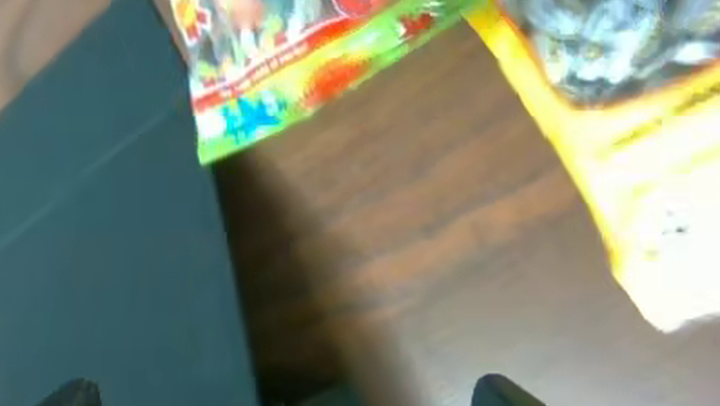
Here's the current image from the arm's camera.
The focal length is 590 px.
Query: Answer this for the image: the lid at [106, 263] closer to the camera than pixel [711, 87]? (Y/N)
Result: N
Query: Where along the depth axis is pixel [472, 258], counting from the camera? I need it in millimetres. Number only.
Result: 260
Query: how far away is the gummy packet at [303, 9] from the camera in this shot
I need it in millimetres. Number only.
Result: 259
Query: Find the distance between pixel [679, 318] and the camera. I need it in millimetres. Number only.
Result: 228
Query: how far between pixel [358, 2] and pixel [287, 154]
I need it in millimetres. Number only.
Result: 79
